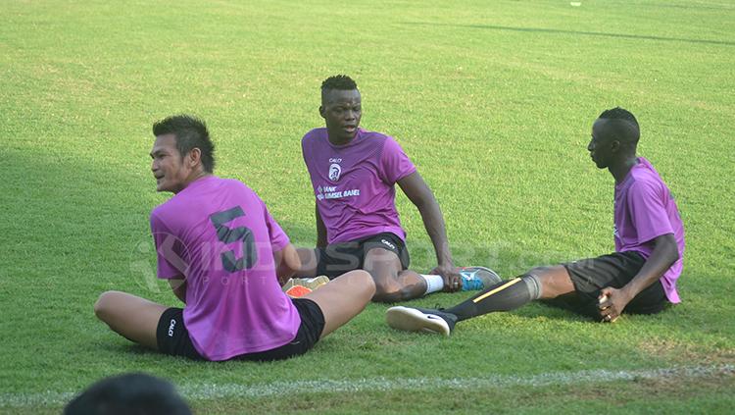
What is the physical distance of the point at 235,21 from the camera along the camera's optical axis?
48.7m

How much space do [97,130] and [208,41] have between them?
1542 centimetres

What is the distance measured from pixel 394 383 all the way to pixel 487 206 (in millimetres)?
9367

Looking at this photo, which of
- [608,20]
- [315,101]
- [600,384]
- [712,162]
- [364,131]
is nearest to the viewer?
[600,384]

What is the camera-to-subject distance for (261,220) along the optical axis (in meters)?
11.6

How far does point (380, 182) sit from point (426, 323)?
3.11 metres

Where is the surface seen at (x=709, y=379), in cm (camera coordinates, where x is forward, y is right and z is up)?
(1111, 175, -88)

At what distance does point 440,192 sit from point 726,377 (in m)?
10.2

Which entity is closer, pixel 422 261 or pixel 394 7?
pixel 422 261

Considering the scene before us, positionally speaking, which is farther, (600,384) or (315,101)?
(315,101)

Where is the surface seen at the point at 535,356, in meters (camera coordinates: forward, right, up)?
(11.87, 0.92, -0.81)

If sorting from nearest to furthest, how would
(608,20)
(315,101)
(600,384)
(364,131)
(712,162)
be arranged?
(600,384), (364,131), (712,162), (315,101), (608,20)

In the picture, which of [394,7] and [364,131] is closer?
[364,131]

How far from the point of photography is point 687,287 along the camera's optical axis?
15133 millimetres

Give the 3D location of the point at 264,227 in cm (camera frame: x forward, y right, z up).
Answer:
(1157, -55, -10)

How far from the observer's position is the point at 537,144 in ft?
84.3

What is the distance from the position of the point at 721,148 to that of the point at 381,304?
1214cm

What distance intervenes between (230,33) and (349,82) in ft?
95.7

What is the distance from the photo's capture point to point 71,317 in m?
13.3

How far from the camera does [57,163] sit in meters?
23.0

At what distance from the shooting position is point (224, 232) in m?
11.3

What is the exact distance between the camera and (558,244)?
1753 cm

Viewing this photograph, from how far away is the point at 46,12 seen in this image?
48.7m
